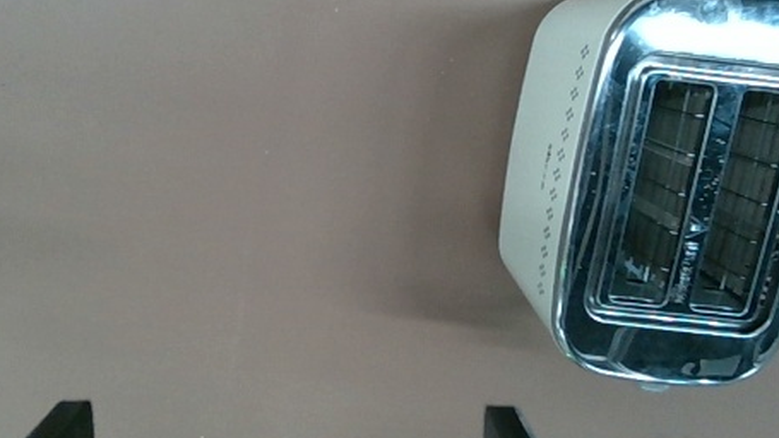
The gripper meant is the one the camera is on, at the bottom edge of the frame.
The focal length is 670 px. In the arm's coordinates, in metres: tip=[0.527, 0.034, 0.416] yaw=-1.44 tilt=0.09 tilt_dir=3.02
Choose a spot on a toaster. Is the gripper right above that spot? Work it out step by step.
Toaster: pixel (685, 106)
Going straight down, the gripper lands at: (331, 152)
Offset right in the picture ≈ 0.227 m
Offset up in the picture ≈ 0.052 m
Picture right, in the arm's axes = (cos(yaw), sin(yaw)) = (cos(-1.44), sin(-1.44)) = (0.130, -0.991)
Picture up, in the arm's axes = (-sin(yaw), cos(yaw)) = (0.991, 0.130)
Move = offset right × picture right + offset up × picture up = 0.227 × (0.130, -0.991) + 0.052 × (0.991, 0.130) = (0.081, -0.218) m
New position = tip + move = (0.527, 0.034) + (0.081, -0.218) = (0.608, -0.184) m
Distance to move = √(0.081² + (-0.218)²) = 0.233 m
Lined up (within 0.02 m)? 0.233 ≥ 0.02, so no
